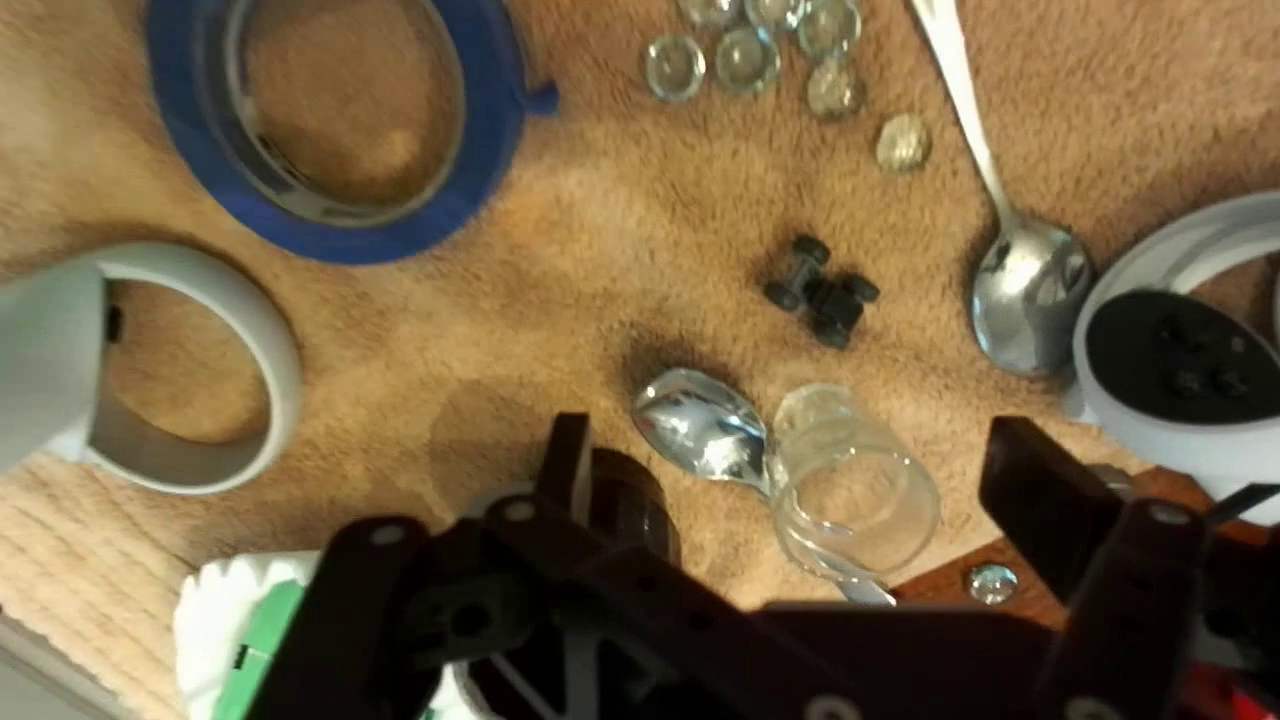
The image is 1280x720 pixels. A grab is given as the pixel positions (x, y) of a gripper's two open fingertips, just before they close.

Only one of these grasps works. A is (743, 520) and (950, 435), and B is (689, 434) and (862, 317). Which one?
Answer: A

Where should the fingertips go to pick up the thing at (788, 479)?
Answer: [[782, 561], [839, 359]]

